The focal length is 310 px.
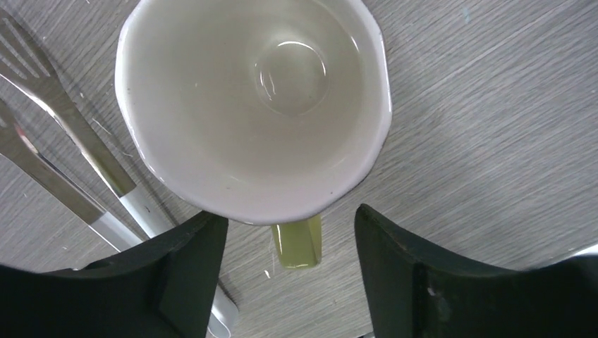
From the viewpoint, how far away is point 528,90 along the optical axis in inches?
7.06

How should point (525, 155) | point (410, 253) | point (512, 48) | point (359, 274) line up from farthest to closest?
point (359, 274)
point (525, 155)
point (512, 48)
point (410, 253)

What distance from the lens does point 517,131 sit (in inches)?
7.43

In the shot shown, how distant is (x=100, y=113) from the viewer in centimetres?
22.0

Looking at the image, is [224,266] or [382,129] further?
[224,266]

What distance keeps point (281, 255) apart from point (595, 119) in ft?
0.671

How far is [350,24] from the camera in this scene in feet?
0.271

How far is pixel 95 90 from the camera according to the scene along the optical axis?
21.3 cm

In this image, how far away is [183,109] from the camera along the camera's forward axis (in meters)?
0.111

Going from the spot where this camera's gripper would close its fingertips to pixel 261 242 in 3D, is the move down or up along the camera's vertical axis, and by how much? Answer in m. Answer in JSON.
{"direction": "down", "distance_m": 0.037}

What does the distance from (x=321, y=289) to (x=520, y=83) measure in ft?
0.659

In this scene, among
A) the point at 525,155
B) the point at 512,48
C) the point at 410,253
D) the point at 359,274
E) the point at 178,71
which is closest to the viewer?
the point at 410,253

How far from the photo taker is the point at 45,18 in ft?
0.654

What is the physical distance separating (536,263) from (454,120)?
0.419 feet

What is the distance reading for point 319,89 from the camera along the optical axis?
0.191m

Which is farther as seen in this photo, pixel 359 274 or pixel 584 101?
pixel 359 274

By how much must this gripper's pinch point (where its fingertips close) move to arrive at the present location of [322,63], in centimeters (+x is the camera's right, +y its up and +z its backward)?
(1.9, 8.4, -3.4)

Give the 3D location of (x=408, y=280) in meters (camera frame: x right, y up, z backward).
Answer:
(0.029, -0.028, -0.079)

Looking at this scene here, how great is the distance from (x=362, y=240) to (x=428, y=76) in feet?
0.374

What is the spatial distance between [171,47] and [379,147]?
0.240 feet

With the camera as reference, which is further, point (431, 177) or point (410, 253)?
point (431, 177)

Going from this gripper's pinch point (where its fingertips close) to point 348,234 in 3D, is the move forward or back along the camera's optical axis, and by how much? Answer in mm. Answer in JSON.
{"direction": "forward", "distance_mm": 81}

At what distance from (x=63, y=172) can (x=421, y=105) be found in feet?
0.895

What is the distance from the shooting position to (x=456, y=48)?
176 millimetres

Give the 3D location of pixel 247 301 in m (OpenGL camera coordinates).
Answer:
(-0.042, -0.113, -0.268)

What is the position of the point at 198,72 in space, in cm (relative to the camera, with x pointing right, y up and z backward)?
(-3.7, 3.9, -11.7)

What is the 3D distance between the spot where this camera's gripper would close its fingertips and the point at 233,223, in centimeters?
10.3
